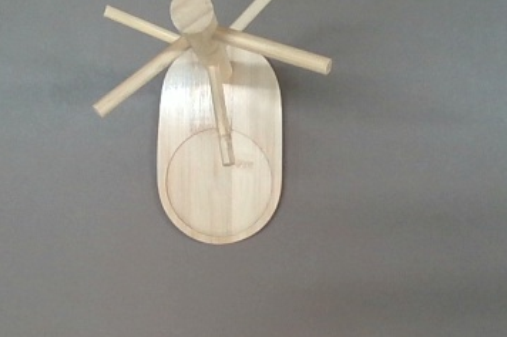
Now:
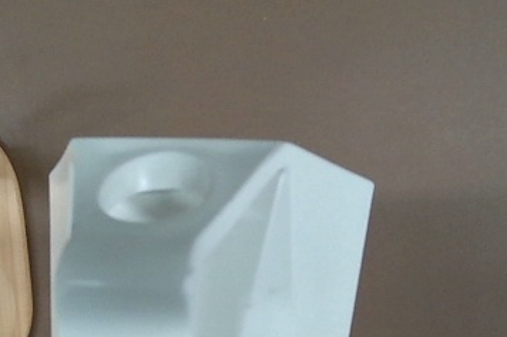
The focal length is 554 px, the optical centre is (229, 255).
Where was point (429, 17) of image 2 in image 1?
out of view
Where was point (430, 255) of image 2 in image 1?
out of view
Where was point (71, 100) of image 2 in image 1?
[324, 32]
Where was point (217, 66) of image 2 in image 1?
[433, 9]
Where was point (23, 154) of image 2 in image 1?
[285, 72]
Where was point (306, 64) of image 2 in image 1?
[502, 9]
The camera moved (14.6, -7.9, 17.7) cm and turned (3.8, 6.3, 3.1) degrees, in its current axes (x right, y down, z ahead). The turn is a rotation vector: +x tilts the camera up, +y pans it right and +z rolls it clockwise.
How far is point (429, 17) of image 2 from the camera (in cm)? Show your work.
Same point in image 1: out of view, so can't triangulate
Estimated depth ≈ 44.0 cm
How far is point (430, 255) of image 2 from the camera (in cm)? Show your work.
Same point in image 1: out of view, so can't triangulate
Estimated depth ≈ 46.8 cm
